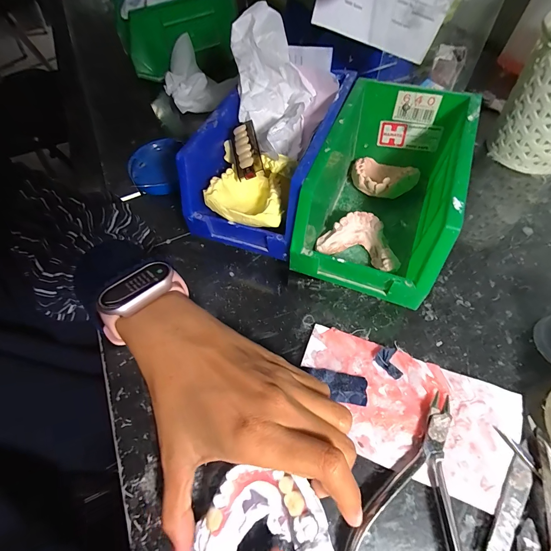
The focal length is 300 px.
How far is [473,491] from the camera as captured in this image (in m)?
0.179

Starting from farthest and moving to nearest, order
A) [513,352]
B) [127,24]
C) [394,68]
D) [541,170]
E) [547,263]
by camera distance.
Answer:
1. [127,24]
2. [394,68]
3. [541,170]
4. [547,263]
5. [513,352]

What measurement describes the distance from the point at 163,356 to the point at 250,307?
3.67 inches

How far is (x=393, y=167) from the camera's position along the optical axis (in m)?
0.309

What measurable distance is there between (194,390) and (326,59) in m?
0.280

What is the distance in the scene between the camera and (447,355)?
22.4 cm

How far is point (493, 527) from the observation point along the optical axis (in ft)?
0.554

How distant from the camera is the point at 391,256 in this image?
23.9 cm

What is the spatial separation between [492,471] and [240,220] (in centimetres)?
23.6

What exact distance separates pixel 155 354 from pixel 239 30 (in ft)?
0.892

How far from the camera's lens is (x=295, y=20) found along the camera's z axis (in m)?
0.388

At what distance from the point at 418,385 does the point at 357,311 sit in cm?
6.8

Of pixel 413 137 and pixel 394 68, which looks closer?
pixel 413 137

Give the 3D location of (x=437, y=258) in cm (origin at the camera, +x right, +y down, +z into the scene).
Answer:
(10.2, -1.0, 18.6)

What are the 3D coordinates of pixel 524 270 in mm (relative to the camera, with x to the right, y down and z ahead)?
(214, -4, 256)

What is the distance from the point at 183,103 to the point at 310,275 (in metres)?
0.325

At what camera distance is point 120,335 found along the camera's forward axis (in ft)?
0.618

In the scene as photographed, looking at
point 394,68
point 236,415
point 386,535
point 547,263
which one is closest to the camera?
point 236,415

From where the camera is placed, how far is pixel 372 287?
8.86 inches

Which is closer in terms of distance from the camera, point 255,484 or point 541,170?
point 255,484

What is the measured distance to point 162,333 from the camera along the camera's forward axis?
181 mm

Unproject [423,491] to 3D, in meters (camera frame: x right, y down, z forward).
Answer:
(0.092, 0.134, 0.184)
